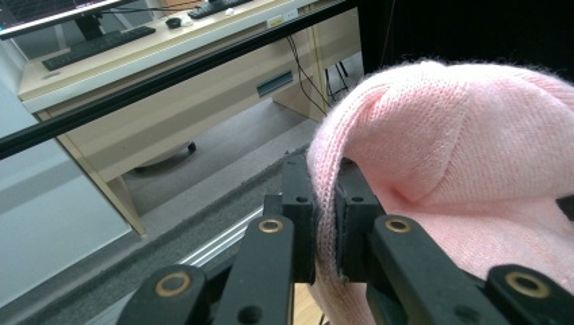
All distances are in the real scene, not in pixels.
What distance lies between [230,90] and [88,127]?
57.7 cm

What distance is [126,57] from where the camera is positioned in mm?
1037

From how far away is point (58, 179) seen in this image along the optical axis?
1.047 metres

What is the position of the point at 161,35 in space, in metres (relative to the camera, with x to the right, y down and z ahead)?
(-0.497, -0.504, 1.164)

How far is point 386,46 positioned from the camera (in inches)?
51.93

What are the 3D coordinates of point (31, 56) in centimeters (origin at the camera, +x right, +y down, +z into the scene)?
(-124.7, -51.8, 142.7)

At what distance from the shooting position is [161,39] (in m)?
1.114

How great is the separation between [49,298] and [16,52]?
3.524 feet

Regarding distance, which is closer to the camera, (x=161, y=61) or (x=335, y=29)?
(x=161, y=61)

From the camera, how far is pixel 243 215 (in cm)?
129.7

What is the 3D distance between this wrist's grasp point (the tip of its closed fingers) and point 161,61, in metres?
1.140

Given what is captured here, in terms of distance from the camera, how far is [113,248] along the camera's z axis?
1.271 m

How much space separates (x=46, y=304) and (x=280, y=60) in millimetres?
1421

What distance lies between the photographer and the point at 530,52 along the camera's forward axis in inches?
39.33

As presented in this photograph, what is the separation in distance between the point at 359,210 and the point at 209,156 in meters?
1.713

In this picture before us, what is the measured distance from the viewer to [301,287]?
377 millimetres

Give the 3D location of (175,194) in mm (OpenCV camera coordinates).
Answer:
(-575, 168, 1517)

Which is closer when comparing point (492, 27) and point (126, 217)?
point (492, 27)

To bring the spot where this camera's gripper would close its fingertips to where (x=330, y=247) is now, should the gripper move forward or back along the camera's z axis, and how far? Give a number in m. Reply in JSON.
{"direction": "back", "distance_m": 0.024}

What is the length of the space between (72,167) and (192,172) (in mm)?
632

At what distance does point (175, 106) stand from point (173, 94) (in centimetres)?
5.1

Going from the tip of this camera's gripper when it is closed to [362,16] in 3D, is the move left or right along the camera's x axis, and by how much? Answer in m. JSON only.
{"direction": "right", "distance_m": 0.337}

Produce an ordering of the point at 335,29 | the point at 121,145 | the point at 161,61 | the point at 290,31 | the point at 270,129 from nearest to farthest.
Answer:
the point at 290,31 → the point at 161,61 → the point at 121,145 → the point at 335,29 → the point at 270,129

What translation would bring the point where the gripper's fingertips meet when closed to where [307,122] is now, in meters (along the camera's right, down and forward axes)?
(0.121, -0.244, 1.665)

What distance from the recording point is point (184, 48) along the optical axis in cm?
110.5

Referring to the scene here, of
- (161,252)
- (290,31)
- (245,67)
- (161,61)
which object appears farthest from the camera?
(245,67)

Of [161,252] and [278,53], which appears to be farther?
[278,53]
